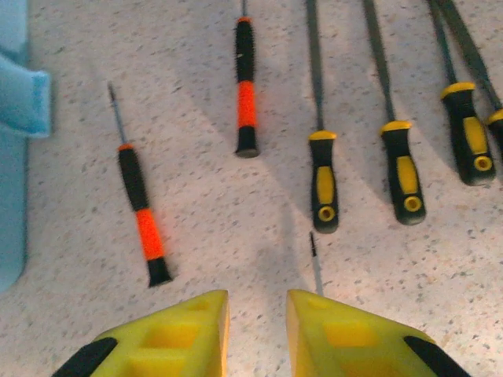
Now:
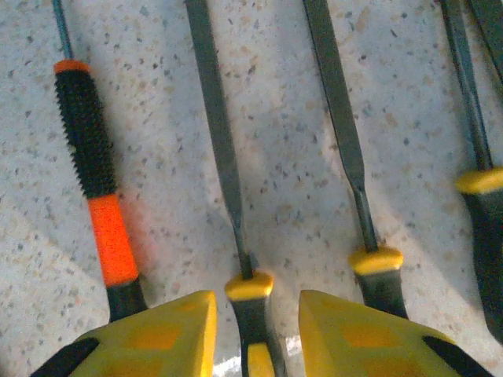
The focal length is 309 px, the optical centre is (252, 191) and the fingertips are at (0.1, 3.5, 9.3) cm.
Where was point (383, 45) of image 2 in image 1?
[402, 30]
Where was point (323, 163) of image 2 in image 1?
[367, 83]
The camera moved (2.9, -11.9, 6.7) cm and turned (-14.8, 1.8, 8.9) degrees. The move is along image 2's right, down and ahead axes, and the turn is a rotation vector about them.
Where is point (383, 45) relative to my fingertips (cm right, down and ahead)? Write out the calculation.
Match in image 1: (402, 30)
Lens distortion: small
With the camera's turn undone = (402, 30) rotated by (14.8, -1.8, -8.9) degrees = (381, -113)
Parallax in y = -113 - 45 = -158 px
Pixels from centre = -113 - 191 = -304 px
Depth = (focal length * move down - pixels from centre * move ahead) / parallax = (309 * (-11.9) - (-304) * 6.7) / (-158) = (-3677.1 - (-2036.8)) / (-158) = -1640.3 / (-158) = 10.4 cm
Right of the camera = (x - centre x) * depth / focal length = (383 - 252) * 10.4 / 309 = 4.4 cm
Down from the camera = (y - centre y) * depth / focal length = (45 - 191) * 10.4 / 309 = -4.9 cm
Offset = (right, down, depth) - fingertips = (4.4, -4.9, 10.4) - (0.1, 3.5, 9.3) = (4.3, -8.4, 1.1) cm
Would the fingertips close on that exact spot? no
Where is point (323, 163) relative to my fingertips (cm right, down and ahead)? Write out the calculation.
Match in image 1: (367, 83)
Lens distortion: small
With the camera's turn undone = (367, 83) rotated by (14.8, -1.8, -8.9) degrees = (345, -35)
Parallax in y = -35 - 163 = -198 px
Pixels from centre = -35 - 191 = -226 px
Depth = (focal length * move down - pixels from centre * move ahead) / parallax = (309 * (-11.9) - (-226) * 6.7) / (-198) = (-3677.1 - (-1514.2)) / (-198) = -2162.9 / (-198) = 10.9 cm
Right of the camera = (x - centre x) * depth / focal length = (323 - 252) * 10.9 / 309 = 2.5 cm
Down from the camera = (y - centre y) * depth / focal length = (163 - 191) * 10.9 / 309 = -1.0 cm
Offset = (right, down, depth) - fingertips = (2.5, -1.0, 10.9) - (0.1, 3.5, 9.3) = (2.4, -4.5, 1.6) cm
Would the fingertips close on that exact spot? no
